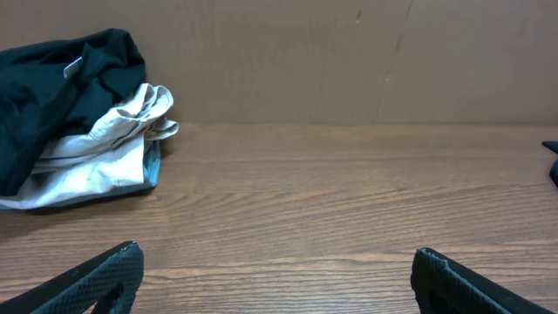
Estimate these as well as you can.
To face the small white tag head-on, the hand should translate 244 millimetres left and 21 millimetres up.
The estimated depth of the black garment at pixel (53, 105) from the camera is 285 millimetres.
